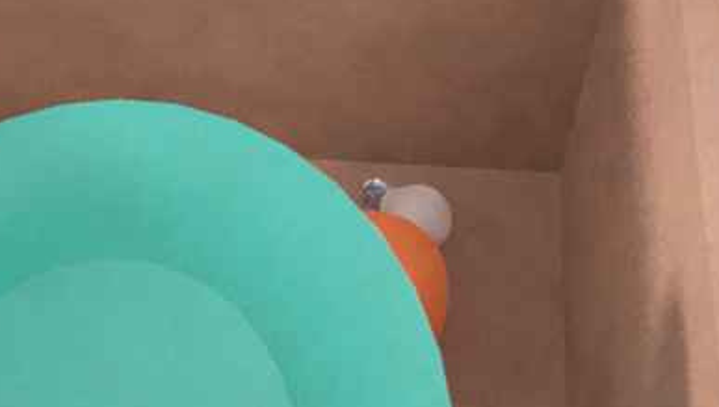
Please tell me the depth of the plate at pixel (110, 406) as seen from the camera. Report lengths in cm. Answer: 29.8
what is distance of the spot at pixel (203, 316) to the camera
Report lengths in cm. Answer: 29.8
How far off is the spot at pixel (565, 138) from whoever took this picture (cm)? Answer: 51.1
How far from the camera would you say the spot at pixel (424, 264) is (cm)? Answer: 43.9
Compute the depth difference, the spot at pixel (467, 134) minus the spot at pixel (697, 196). Report lengths in cm. Answer: 23.9
How far back from the lens is the spot at pixel (125, 17) (cm)? Answer: 46.3
Tell me how far into the scene the spot at pixel (12, 12) sits, measured from the camera. Report lengths in cm. Answer: 46.5
